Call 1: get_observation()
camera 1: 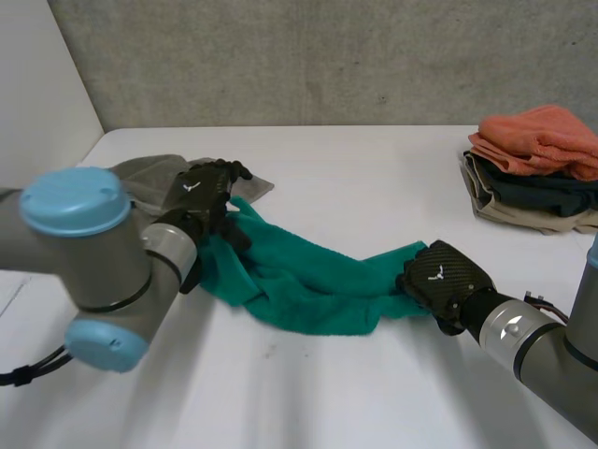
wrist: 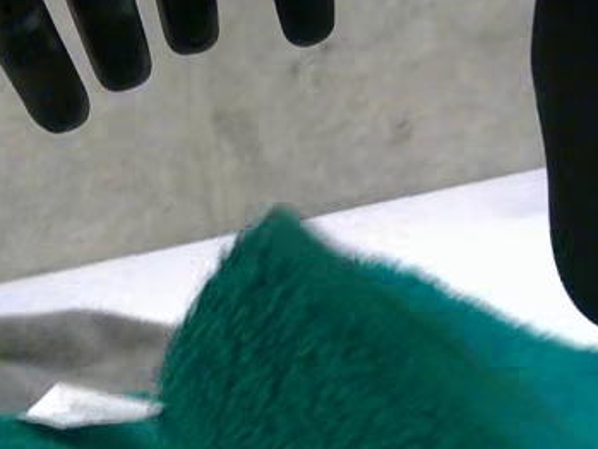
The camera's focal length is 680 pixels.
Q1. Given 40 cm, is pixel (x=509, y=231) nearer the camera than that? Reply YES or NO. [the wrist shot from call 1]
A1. NO

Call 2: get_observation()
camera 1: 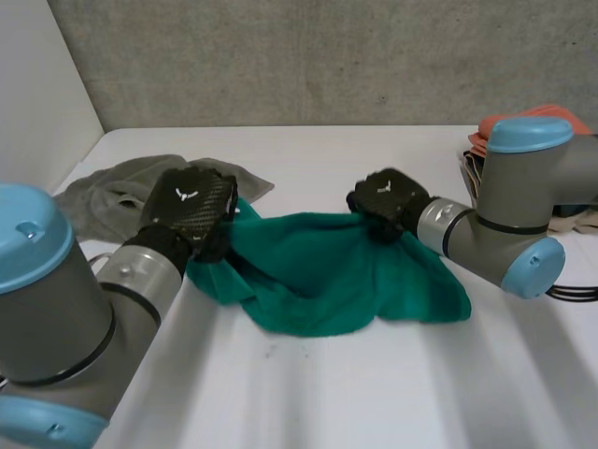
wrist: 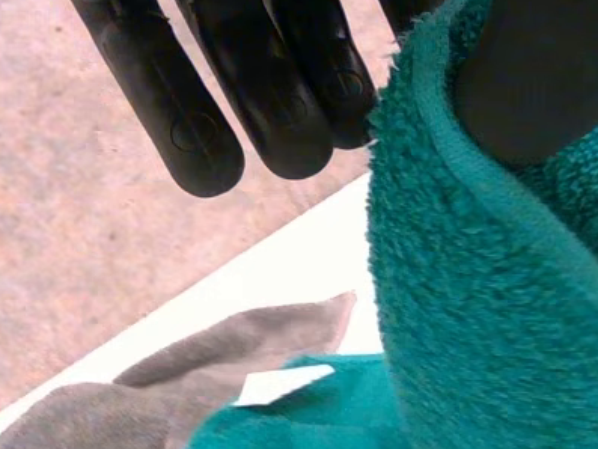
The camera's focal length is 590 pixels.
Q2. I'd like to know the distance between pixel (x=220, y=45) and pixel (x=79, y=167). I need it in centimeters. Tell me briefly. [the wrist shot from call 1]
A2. The real-world distance between pixel (x=220, y=45) and pixel (x=79, y=167) is approximately 17.2 cm.

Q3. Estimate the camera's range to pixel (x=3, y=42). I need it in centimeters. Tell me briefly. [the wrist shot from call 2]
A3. Pixel (x=3, y=42) sits 62.4 cm from the camera.

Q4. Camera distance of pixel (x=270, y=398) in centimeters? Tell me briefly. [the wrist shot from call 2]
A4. Looking through the camera, pixel (x=270, y=398) is about 32.2 cm away.

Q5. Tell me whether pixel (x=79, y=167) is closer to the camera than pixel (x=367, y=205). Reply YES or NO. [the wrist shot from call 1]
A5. YES

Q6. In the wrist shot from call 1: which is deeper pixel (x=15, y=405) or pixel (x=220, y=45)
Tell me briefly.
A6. Ranking pixel (x=15, y=405) and pixel (x=220, y=45) by depth, the farther comes out as pixel (x=220, y=45).

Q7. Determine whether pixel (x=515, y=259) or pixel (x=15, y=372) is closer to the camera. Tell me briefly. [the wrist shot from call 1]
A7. Of the two, pixel (x=515, y=259) and pixel (x=15, y=372), the one nearest the camera is pixel (x=15, y=372).

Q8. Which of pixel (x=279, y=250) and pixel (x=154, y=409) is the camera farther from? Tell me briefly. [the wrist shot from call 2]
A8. Checking pixel (x=279, y=250) against pixel (x=154, y=409), the farther from the camera turns out to be pixel (x=279, y=250).

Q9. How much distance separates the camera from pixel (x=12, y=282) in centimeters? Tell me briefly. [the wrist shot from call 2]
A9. Measured from the camera, pixel (x=12, y=282) is 66.9 cm away.

